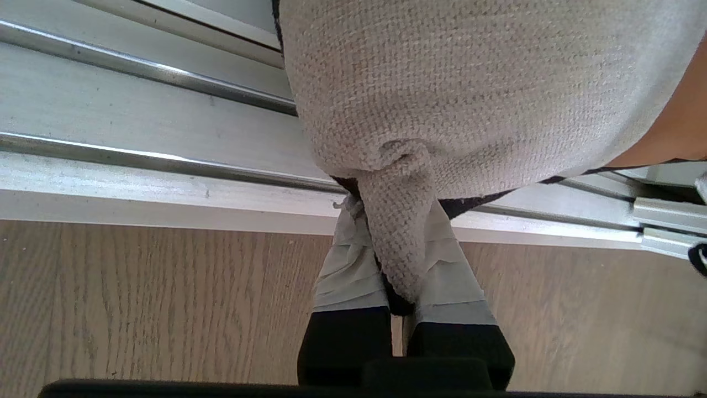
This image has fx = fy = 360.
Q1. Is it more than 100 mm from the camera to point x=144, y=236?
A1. yes

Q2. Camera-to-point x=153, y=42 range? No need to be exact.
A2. 175 mm

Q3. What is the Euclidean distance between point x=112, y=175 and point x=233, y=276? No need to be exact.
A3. 129 mm

